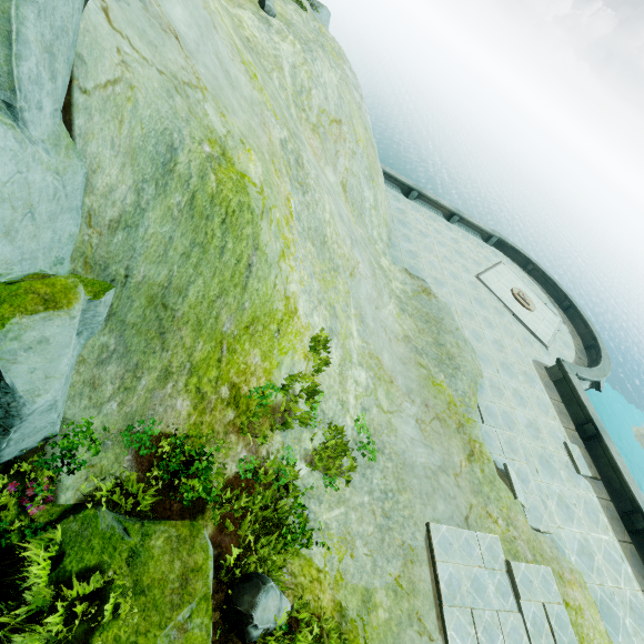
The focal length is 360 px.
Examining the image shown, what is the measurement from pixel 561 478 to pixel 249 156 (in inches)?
612

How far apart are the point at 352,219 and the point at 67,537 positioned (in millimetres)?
12822

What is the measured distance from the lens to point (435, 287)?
1826 centimetres

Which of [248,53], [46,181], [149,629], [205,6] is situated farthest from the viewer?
[248,53]

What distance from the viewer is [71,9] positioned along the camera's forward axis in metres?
3.32

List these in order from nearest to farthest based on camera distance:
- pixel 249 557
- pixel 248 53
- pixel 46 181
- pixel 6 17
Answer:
pixel 6 17, pixel 46 181, pixel 249 557, pixel 248 53

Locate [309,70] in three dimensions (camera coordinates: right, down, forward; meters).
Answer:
(-0.45, -8.65, 12.43)

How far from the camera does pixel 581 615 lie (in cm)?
931

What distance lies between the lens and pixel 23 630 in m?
3.86

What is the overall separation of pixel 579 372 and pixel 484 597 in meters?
14.4

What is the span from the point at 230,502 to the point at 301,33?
15315mm

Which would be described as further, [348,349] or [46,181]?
[348,349]

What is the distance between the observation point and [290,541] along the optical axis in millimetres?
5863

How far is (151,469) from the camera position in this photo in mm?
5551

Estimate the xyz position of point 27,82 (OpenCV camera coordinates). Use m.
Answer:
(-2.57, -2.08, 3.07)

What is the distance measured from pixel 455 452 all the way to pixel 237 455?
7101mm

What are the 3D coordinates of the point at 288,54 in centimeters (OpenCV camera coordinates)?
(-112, -874, 1182)

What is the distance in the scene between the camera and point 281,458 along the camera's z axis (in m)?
7.24

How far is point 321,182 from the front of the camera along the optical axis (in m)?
10.0

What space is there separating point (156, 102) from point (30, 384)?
11.5 feet

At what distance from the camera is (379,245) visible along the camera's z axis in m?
16.9

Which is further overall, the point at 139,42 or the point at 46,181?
the point at 139,42
